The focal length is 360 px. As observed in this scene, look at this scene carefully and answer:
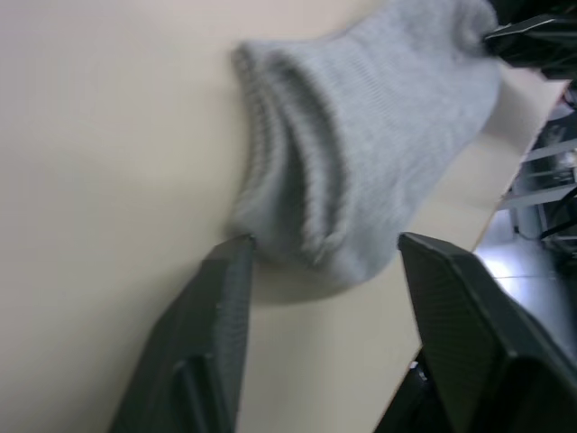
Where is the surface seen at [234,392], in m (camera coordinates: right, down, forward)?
(-0.010, 0.033, 0.067)

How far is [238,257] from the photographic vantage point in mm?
80

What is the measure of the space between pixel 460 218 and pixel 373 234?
3.60 inches

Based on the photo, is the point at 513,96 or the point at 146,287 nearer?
the point at 146,287

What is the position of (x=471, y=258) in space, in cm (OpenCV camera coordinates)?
(3.8, 0.9, 7.3)

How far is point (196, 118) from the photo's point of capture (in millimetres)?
105

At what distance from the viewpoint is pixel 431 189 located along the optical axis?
161mm

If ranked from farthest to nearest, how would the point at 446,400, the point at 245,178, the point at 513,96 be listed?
the point at 513,96 → the point at 245,178 → the point at 446,400

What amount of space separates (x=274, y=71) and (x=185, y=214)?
55mm

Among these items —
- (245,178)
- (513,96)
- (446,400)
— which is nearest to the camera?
(446,400)

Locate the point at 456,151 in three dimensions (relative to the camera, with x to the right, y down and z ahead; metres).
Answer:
(0.084, -0.032, 0.175)

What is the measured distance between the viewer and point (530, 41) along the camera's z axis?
0.193m

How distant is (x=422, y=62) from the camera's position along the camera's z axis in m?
0.172

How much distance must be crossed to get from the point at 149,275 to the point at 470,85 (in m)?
0.188

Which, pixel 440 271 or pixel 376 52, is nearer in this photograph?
pixel 440 271

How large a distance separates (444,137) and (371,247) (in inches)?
2.93

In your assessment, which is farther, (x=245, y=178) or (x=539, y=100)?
(x=539, y=100)

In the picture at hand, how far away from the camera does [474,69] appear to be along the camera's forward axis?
197 millimetres

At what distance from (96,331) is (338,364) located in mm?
76

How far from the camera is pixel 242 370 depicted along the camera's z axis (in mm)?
75

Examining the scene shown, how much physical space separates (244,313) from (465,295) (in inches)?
1.81

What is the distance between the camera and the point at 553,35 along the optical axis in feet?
0.618

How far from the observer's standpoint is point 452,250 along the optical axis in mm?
79
